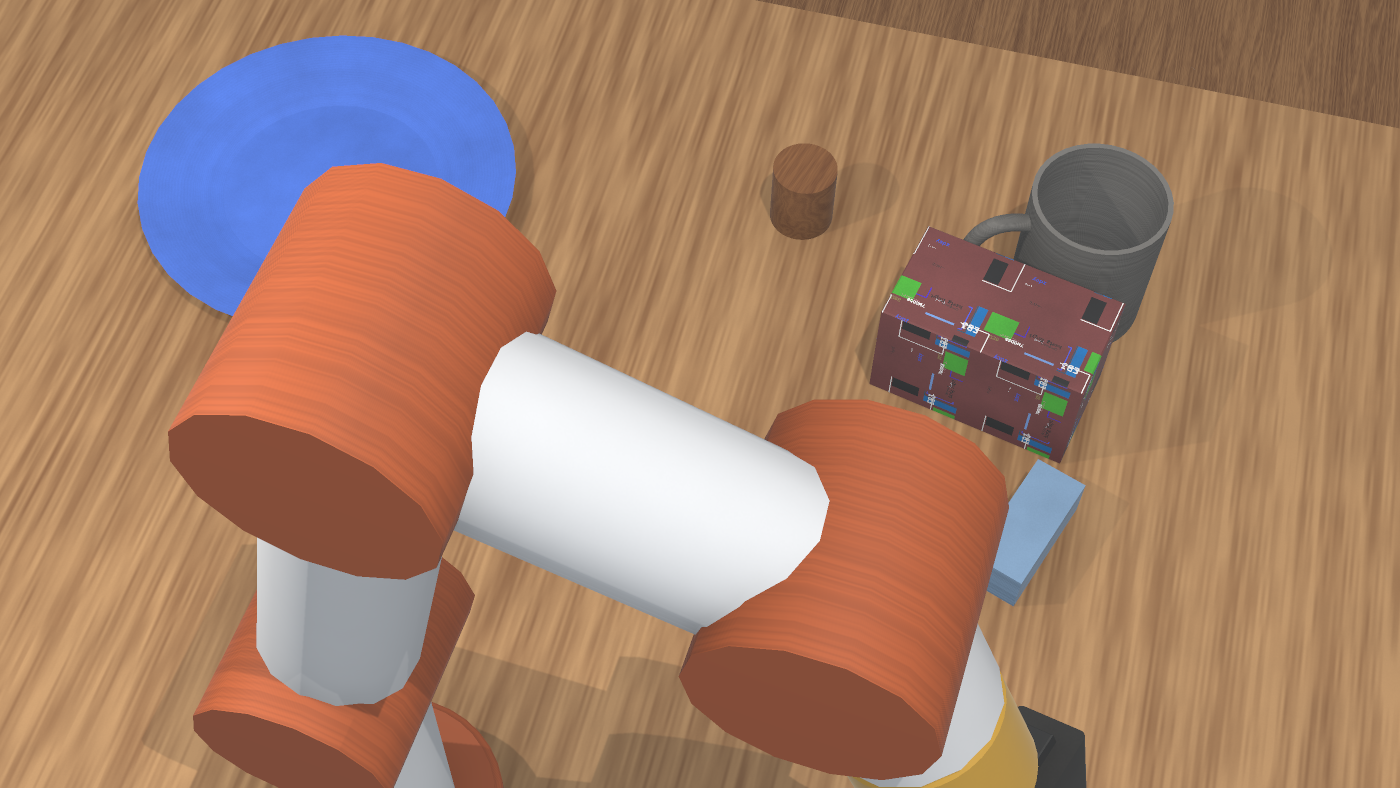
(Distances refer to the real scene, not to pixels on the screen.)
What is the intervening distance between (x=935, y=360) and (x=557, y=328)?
8.83 inches

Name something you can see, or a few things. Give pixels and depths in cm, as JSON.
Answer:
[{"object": "block", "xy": [1032, 528], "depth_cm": 99.8}, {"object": "box", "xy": [994, 343], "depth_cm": 100.5}]

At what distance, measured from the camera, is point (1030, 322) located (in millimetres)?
1013

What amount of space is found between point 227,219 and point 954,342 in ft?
1.47

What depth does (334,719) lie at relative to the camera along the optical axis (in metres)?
0.72

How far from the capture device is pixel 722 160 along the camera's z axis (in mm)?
1166

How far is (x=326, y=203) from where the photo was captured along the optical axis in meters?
0.55

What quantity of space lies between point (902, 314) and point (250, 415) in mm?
566

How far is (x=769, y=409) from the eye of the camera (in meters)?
1.07

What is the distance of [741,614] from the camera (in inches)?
22.10

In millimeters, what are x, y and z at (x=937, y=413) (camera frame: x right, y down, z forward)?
(135, 11, 1068)

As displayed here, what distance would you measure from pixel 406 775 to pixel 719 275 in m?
0.41

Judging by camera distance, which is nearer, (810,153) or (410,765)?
(410,765)

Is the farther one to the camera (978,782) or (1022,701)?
(1022,701)

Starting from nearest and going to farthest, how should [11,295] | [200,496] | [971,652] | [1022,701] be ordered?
[200,496], [971,652], [1022,701], [11,295]

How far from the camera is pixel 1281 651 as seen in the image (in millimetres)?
991

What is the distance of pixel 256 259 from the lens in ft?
3.66

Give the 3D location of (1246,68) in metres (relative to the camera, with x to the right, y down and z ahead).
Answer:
(0.698, -0.416, 2.393)
